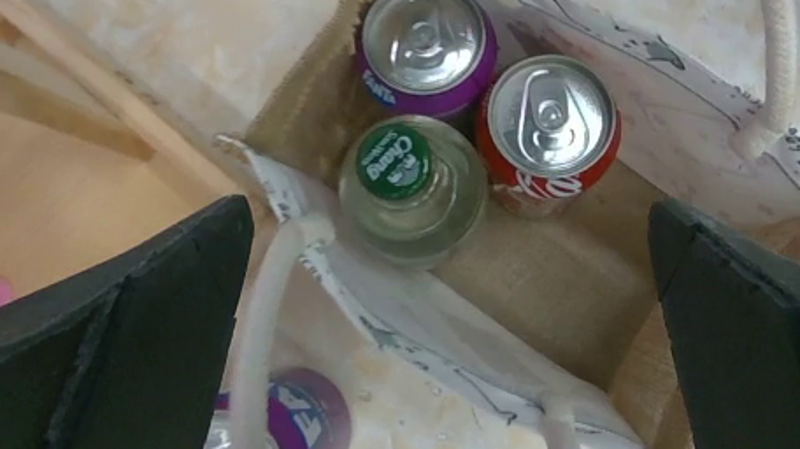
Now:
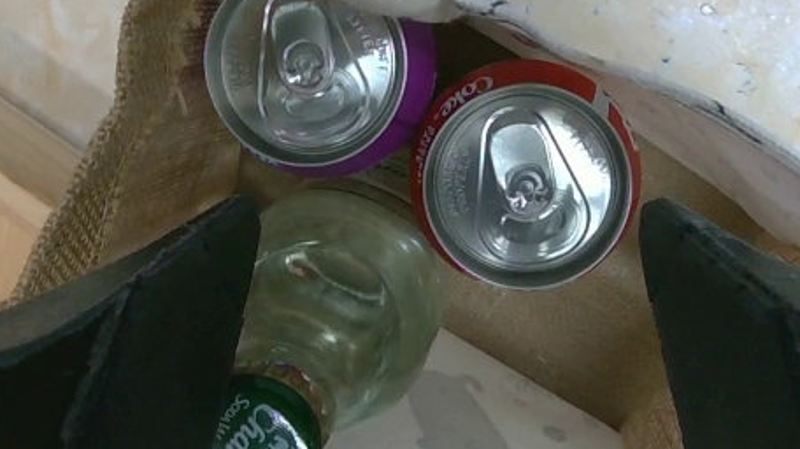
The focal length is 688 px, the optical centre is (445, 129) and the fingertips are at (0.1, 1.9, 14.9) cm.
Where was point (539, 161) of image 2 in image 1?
[559, 101]
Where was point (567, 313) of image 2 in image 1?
[567, 298]
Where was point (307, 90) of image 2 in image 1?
[423, 50]
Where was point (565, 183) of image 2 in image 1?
[575, 116]
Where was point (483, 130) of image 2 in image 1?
[527, 80]
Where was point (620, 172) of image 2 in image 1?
[608, 116]
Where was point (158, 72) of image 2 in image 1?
[348, 19]
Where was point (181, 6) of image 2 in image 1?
out of view
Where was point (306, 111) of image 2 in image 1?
[419, 65]
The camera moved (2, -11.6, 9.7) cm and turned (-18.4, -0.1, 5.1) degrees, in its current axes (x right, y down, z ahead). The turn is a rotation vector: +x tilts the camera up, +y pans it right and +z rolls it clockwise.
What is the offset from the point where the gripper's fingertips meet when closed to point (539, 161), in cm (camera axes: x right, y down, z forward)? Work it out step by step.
In image 1: (559, 101)
Lens distortion: small
Corrected for the turn = (559, 101) rotated by (18.4, 0.1, -5.1) degrees = (555, -142)
Shift in y = -142 - 161 = -303 px
Pixels from centre = -142 - 129 = -271 px
Depth = (focal length · move down - pixels from centre · move ahead) / shift = (688 · (-11.6) - (-271) · 9.7) / (-303) = (-7980.8 - (-2628.7)) / (-303) = -5352.1 / (-303) = 17.7 cm
Right of the camera = (x - centre x) · depth / focal length = (539 - 445) · 17.7 / 688 = 2.4 cm
Down from the camera = (y - centre y) · depth / focal length = (161 - 129) · 17.7 / 688 = 0.8 cm
Offset = (right, down, depth) - fingertips = (2.4, 0.8, 17.7) - (0.1, 1.9, 14.9) = (2.3, -1.1, 2.8) cm
Would closing now pinch that exact spot? no
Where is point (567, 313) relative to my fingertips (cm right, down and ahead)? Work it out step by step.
In image 1: (567, 298)
Lens distortion: small
Corrected for the turn = (567, 298) rotated by (18.4, 0.1, -5.1) degrees = (570, 63)
Shift in y = 63 - 313 = -250 px
Pixels from centre = 63 - 129 = -66 px
Depth = (focal length · move down - pixels from centre · move ahead) / shift = (688 · (-11.6) - (-66) · 9.7) / (-250) = (-7980.8 - (-640.2)) / (-250) = -7340.6 / (-250) = 29.4 cm
Right of the camera = (x - centre x) · depth / focal length = (567 - 445) · 29.4 / 688 = 5.2 cm
Down from the camera = (y - centre y) · depth / focal length = (313 - 129) · 29.4 / 688 = 7.9 cm
Offset = (right, down, depth) - fingertips = (5.2, 7.9, 29.4) - (0.1, 1.9, 14.9) = (5.1, 6.0, 14.5) cm
Would closing now pinch that exact spot? no
